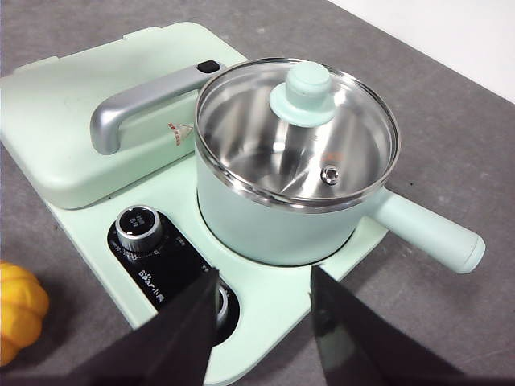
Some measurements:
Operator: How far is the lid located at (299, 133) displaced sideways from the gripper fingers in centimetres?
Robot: Right by 2.6 centimetres
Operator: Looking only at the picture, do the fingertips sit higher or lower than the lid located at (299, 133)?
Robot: Lower
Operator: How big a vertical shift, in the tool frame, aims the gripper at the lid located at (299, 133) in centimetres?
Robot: Up by 1.6 centimetres
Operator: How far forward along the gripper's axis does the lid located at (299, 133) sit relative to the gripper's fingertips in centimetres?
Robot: 16.0 centimetres
